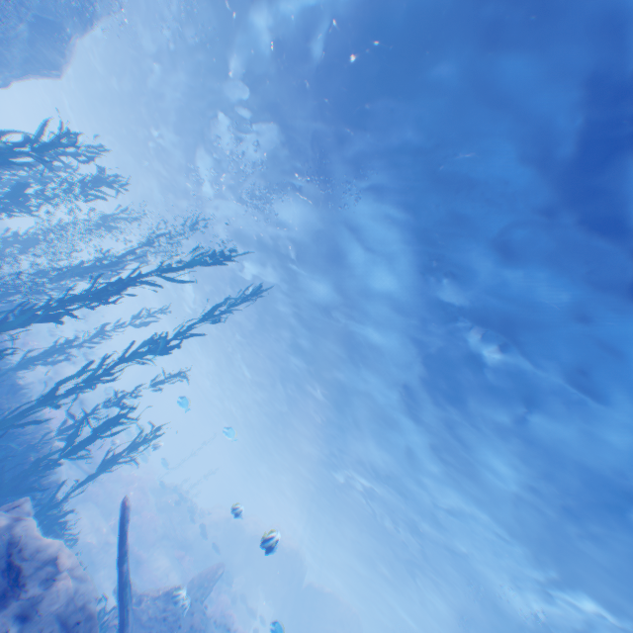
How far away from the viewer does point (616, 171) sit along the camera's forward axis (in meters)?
6.37

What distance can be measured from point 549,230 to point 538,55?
11.9 ft

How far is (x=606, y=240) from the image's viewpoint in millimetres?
6945

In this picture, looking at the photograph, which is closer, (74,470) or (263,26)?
(263,26)

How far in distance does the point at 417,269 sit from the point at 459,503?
38.4 feet

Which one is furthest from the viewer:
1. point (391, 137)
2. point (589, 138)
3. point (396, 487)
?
point (396, 487)

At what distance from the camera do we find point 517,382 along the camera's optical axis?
9984mm

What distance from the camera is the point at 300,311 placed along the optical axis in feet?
57.2

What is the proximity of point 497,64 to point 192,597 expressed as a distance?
20512mm

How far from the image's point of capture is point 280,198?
1432 centimetres

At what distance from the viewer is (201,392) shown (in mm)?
48938

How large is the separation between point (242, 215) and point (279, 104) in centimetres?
644

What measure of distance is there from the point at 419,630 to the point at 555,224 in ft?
113

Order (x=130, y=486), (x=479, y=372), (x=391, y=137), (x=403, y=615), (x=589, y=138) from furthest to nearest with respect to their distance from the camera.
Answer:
(x=403, y=615) > (x=130, y=486) > (x=479, y=372) > (x=391, y=137) > (x=589, y=138)

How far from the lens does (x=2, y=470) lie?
24.1 feet

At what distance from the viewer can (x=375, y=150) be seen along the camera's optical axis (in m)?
9.94

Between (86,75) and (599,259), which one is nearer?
(599,259)

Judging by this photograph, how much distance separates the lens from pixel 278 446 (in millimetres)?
32125

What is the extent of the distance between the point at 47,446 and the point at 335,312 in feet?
40.6

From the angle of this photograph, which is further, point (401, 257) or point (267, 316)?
point (267, 316)

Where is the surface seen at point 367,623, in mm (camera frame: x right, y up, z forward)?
(6221, -37509, 38656)

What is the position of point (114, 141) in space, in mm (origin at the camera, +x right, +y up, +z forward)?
(-17065, 14728, 26703)

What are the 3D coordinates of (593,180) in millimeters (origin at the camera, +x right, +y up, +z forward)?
(5841, 2863, 6664)
